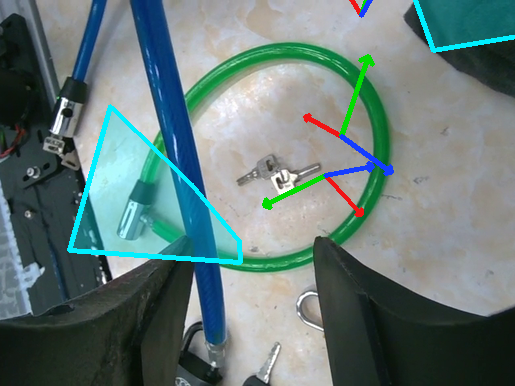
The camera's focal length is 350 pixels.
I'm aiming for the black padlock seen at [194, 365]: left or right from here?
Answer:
left
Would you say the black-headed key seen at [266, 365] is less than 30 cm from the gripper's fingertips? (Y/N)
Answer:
Y
